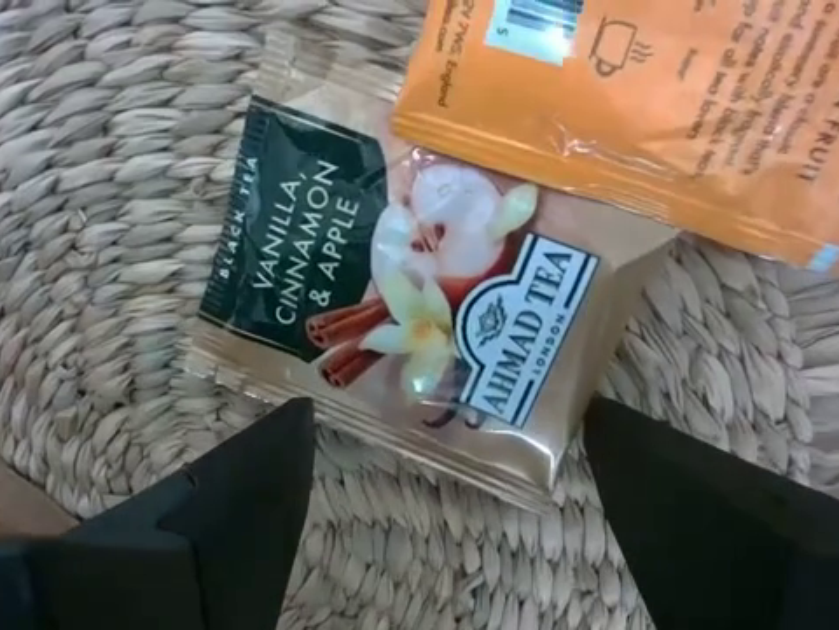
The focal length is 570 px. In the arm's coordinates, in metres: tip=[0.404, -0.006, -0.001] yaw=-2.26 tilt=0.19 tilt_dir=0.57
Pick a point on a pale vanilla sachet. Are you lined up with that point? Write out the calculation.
Pale vanilla sachet: at (423, 289)
Spot straight below the gripper: (451, 414)
Offset right in the image ≈ -0.005 m
Offset up in the image ≈ 0.025 m
Image right, in the arm's axes = (cos(yaw), sin(yaw)) = (cos(-2.26), sin(-2.26)) = (-0.636, -0.772)
Image up, in the arm's axes = (-sin(yaw), cos(yaw)) = (0.772, -0.636)
Move = offset right × image right + offset up × image up = -0.005 × (-0.636, -0.772) + 0.025 × (0.772, -0.636) = (0.022, -0.012) m
New position = tip + move = (0.404, -0.006) + (0.022, -0.012) = (0.426, -0.018) m
Distance to move = √(0.022² + (-0.012)²) = 0.025 m
Lined up (within 0.02 m)? 0.025 ≥ 0.02, so no
